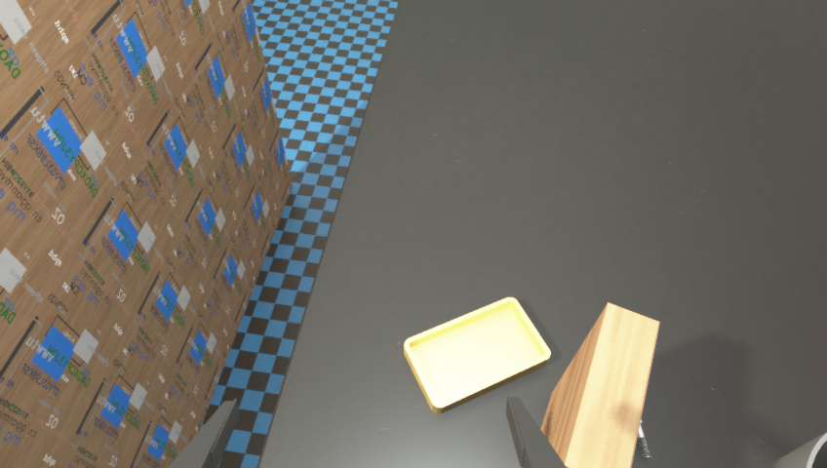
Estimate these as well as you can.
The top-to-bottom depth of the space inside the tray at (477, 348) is 0.8 cm.
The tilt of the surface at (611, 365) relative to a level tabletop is 0 degrees.
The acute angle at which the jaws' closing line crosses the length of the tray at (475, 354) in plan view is 24 degrees.
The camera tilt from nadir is 37 degrees.
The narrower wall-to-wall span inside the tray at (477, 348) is 4.2 cm.
